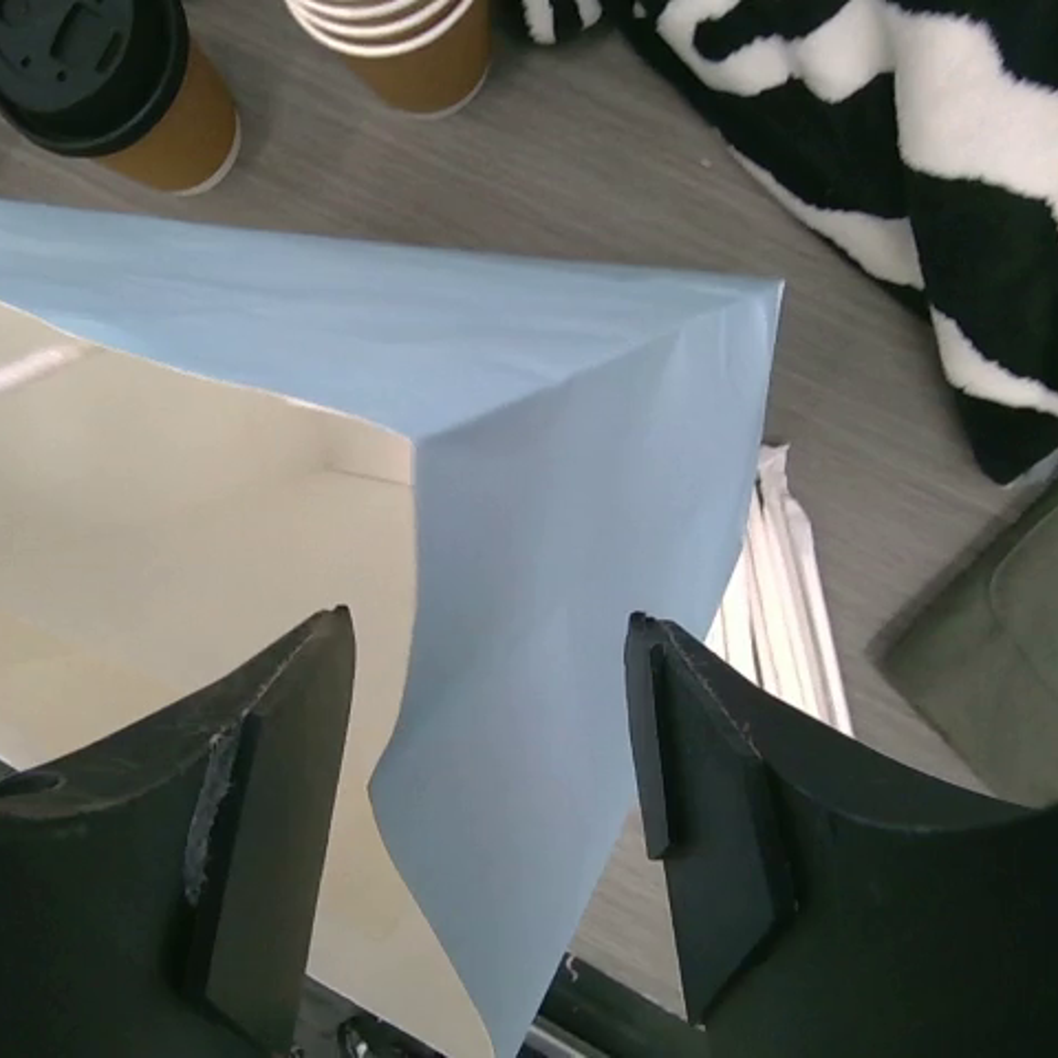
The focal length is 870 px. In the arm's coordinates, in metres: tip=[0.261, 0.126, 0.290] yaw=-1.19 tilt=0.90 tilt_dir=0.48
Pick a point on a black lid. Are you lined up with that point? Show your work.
Black lid: pixel (80, 76)
Going straight down, the gripper lands at: (573, 577)
Error right in the image ≈ -0.191 m
Error up in the image ≈ 0.200 m
Image right, in the arm's axes = (cos(yaw), sin(yaw)) = (cos(-1.19), sin(-1.19)) = (0.372, -0.928)
Image up, in the arm's axes = (-sin(yaw), cos(yaw)) = (0.928, 0.372)
Move = error right × image right + error up × image up = -0.191 × (0.372, -0.928) + 0.200 × (0.928, 0.372) = (0.115, 0.252) m
Target = tip + move = (0.261, 0.126) + (0.115, 0.252) = (0.376, 0.378) m
Length of the move = √(0.115² + 0.252²) = 0.277 m
Lined up (within 0.02 m)? 0.277 ≥ 0.02, so no
